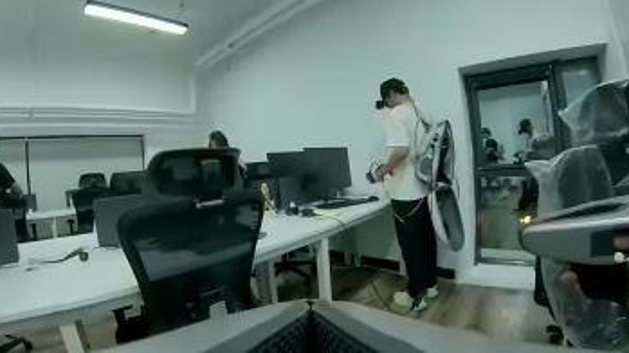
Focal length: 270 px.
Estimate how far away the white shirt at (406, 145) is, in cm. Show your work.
Physical span ≈ 66.0 cm
Edge pixels: (405, 198), (407, 103)
Span in the image = sqrt((407 - 405)^2 + (198 - 103)^2) = 95 px
Depth = focal length * physical span / span in the image = 270 * 66.0 / 95 = 187.6 cm
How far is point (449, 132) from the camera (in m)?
1.750
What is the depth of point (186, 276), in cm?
85.3
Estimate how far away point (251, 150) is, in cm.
370.1
